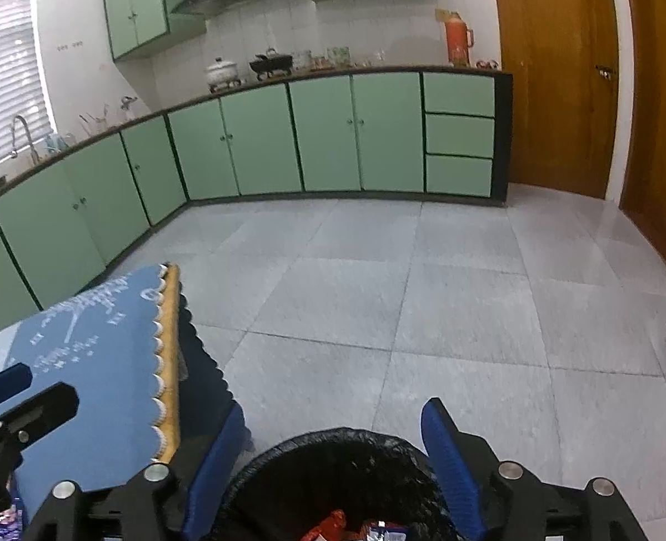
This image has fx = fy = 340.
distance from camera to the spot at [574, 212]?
~5.6 feet
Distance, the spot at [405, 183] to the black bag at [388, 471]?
~5.5 feet
